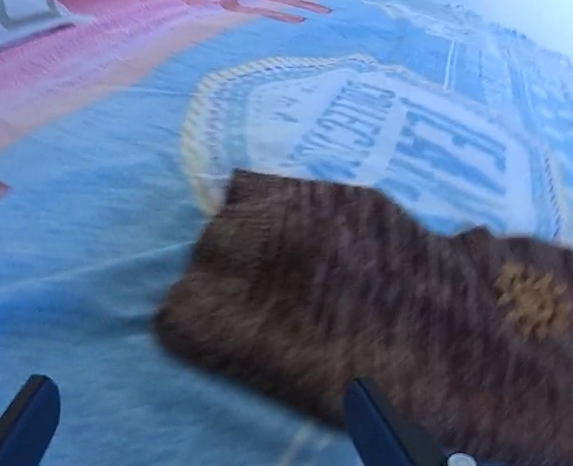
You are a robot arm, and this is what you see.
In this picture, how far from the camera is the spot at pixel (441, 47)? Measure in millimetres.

520 millimetres

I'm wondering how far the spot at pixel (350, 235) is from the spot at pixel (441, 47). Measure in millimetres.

473 millimetres

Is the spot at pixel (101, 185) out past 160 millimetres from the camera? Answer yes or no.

Yes

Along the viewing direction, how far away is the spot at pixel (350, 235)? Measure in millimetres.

193 millimetres

